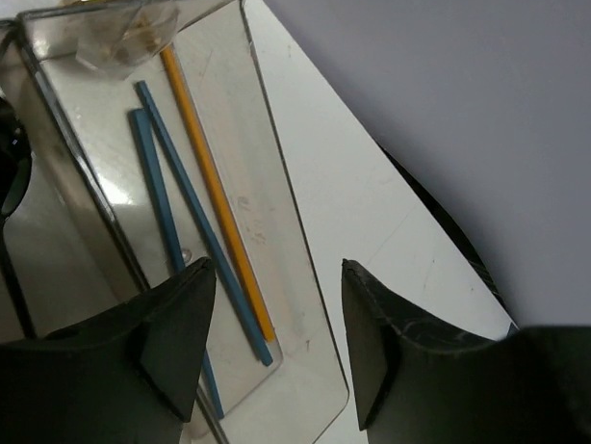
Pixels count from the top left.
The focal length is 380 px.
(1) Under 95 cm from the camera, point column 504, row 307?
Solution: yes
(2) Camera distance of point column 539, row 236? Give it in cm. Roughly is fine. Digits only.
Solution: 36
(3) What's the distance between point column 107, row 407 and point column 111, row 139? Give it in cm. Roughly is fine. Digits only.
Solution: 14
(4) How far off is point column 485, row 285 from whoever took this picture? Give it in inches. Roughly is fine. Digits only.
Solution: 21
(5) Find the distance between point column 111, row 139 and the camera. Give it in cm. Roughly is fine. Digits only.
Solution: 18
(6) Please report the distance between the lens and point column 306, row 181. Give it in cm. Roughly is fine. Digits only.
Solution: 27
